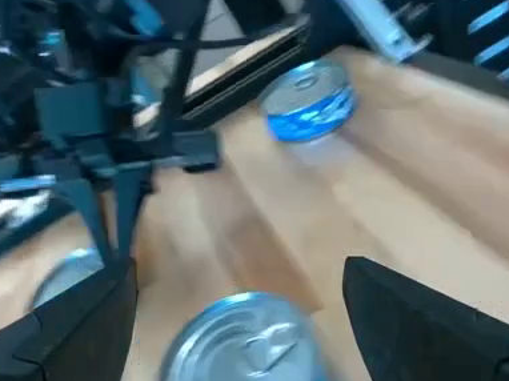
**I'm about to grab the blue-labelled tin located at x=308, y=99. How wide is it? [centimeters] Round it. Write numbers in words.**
eight centimetres

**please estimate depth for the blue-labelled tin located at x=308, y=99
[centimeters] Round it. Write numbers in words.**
thirty-seven centimetres

